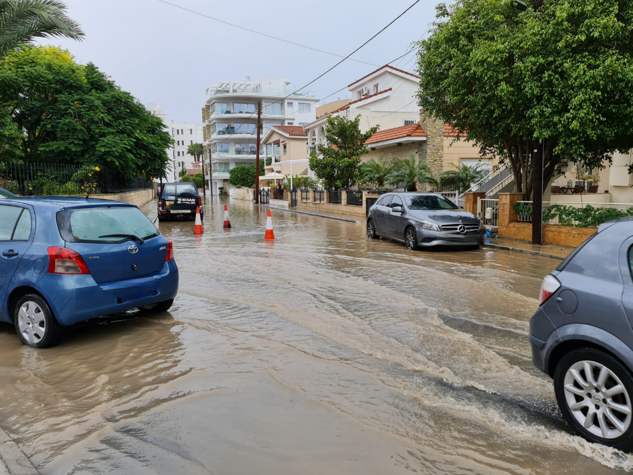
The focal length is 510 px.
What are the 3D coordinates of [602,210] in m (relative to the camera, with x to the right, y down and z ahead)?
(7.38, -0.70, 13.13)

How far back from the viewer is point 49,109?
22756 millimetres

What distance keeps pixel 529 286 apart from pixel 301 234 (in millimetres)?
10174

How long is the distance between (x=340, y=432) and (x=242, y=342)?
2.35 metres

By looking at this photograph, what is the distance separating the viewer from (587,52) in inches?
476

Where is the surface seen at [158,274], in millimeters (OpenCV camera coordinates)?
(-2000, 470, 6494)

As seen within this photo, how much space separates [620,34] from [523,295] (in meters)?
7.77

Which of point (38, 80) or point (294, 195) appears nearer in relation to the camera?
point (38, 80)

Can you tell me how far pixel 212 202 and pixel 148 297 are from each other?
1857 inches

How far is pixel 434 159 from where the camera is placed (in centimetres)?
2666

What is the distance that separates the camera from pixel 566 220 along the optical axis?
1387cm

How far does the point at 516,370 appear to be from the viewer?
494 centimetres

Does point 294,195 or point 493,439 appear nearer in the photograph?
point 493,439

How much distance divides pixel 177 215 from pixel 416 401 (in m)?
21.9

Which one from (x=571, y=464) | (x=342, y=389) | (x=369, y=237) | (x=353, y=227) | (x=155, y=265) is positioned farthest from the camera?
(x=353, y=227)

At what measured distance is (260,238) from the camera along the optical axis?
1646 cm

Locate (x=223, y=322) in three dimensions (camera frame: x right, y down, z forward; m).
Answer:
(-1.22, 1.11, 6.72)

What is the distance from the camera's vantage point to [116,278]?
5900 millimetres

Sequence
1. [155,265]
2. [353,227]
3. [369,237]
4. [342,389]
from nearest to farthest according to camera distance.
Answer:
[342,389] → [155,265] → [369,237] → [353,227]

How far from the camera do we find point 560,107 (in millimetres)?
12158

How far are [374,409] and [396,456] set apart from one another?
0.71 meters

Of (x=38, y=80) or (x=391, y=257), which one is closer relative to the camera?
(x=391, y=257)

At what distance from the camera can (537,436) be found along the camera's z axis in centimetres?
365
